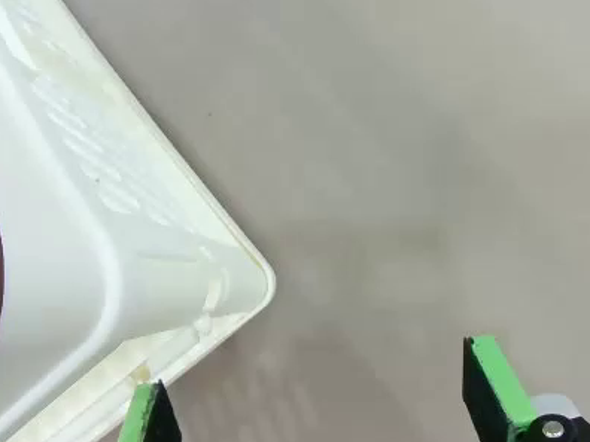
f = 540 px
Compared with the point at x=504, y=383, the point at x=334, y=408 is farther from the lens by 12.4 centimeters.
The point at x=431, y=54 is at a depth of 25.1 centimeters.
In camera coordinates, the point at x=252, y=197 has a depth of 25.4 centimeters.
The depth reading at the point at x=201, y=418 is 24.7 centimeters.
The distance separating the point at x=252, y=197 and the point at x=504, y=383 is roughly 16.2 centimeters.
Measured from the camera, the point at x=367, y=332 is 24.2 centimeters away.
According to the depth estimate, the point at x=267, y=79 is 26.0 centimeters from the camera.
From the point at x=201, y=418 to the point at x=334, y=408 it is 6.4 centimeters.
